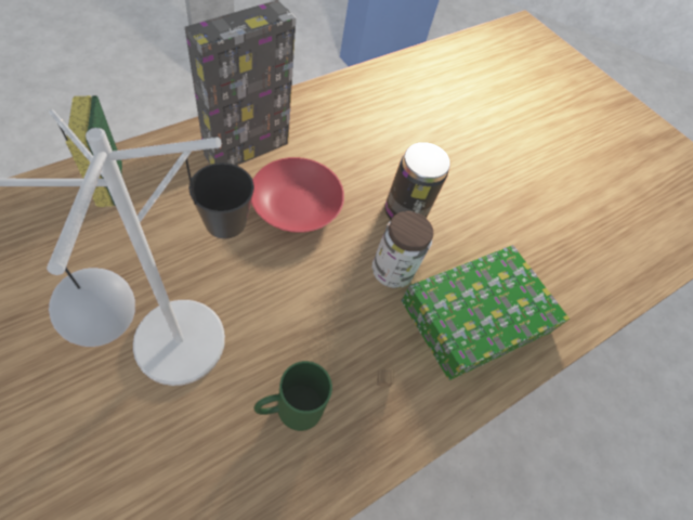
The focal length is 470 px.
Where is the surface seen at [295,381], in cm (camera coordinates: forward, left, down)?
(72.2, 7.9, 18.6)

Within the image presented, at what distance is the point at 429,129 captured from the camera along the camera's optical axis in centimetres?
109.5

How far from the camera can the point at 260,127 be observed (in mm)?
914

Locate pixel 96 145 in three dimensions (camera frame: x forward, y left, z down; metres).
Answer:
(0.368, 0.201, -0.092)

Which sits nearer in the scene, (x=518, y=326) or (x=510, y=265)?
(x=518, y=326)

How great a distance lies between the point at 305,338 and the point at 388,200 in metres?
0.32

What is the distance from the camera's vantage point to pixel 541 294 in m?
0.83

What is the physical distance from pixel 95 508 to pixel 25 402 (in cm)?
19.2

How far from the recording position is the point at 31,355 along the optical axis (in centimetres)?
70.5

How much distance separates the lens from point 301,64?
7.125ft

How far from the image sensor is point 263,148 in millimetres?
970

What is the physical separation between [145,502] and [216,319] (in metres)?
0.28

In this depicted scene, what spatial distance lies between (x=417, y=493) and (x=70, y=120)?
4.060 ft

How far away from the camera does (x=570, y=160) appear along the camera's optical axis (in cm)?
110.6

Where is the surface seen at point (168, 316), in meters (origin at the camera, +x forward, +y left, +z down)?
(0.651, 0.251, 0.080)

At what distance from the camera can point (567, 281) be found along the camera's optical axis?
0.93 meters

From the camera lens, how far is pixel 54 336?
2.380ft

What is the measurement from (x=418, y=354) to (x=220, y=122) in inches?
21.05

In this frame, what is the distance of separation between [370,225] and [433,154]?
0.592ft
